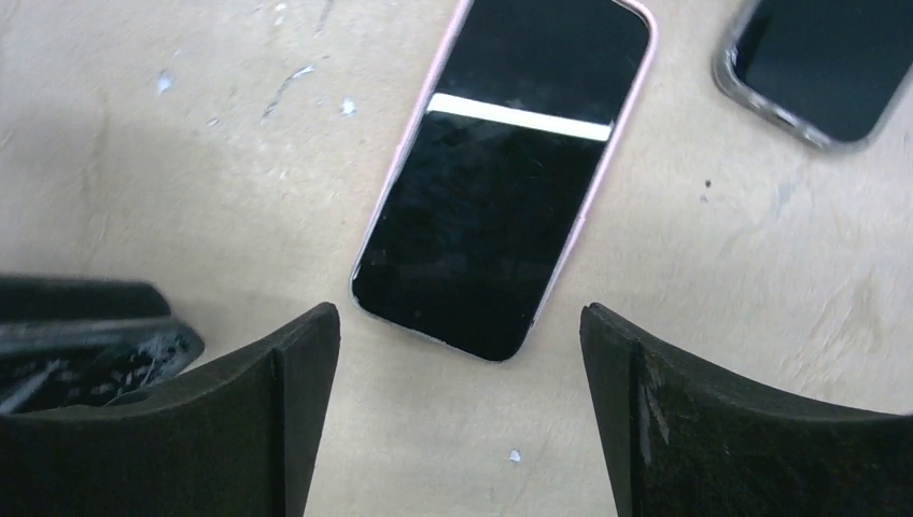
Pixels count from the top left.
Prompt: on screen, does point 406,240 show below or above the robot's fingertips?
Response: Point 406,240 appears above the robot's fingertips in the image.

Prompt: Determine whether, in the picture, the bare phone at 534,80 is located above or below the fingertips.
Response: The bare phone at 534,80 appears above the fingertips in the picture.

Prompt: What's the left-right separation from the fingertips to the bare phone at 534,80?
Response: Lining my fingers up with the bare phone at 534,80 takes a sideways move of 0.028 m right.

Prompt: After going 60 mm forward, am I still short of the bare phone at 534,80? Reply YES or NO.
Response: YES

